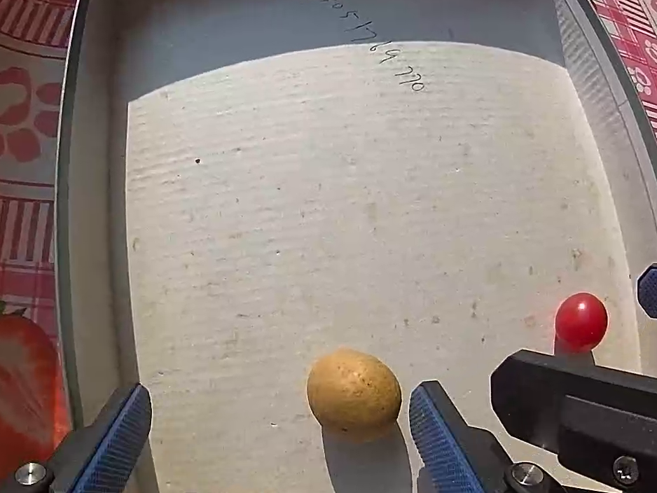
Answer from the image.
**If the tan round fruit at 354,393 stays put, which way does the red cherry tomato at 582,321 go to reach it, right or left?**
left

**Quick one: in the image, is the shallow white cardboard box at 346,187 right of the red cherry tomato at 582,321 or left of it?**
left

**If the gripper fingers can only open to 2 in, is the tan round fruit at 354,393 too wide to fit between them? Return a boolean.**
false

**In screen terms, is the shallow white cardboard box at 346,187 up or down from the tan round fruit at 354,393?**
up

**In the image, is the red cherry tomato at 582,321 down or up with respect to the shallow white cardboard box at 346,187?**
down

